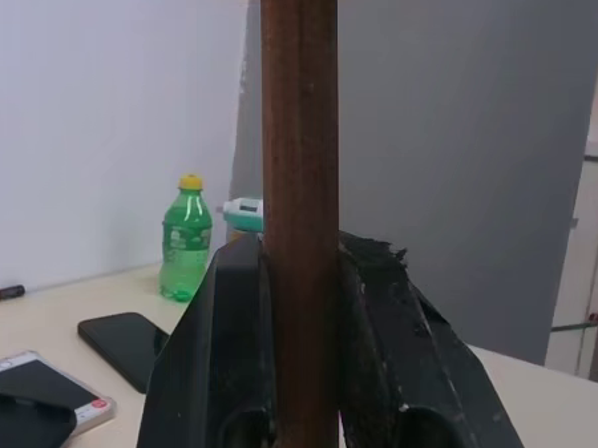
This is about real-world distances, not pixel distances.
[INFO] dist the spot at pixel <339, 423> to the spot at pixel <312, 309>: 0.020 m
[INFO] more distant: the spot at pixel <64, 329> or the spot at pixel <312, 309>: The spot at pixel <64, 329>
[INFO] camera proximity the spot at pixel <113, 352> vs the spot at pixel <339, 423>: The spot at pixel <339, 423>
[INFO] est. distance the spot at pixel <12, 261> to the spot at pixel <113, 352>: 0.230 m
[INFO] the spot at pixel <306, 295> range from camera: 0.084 m
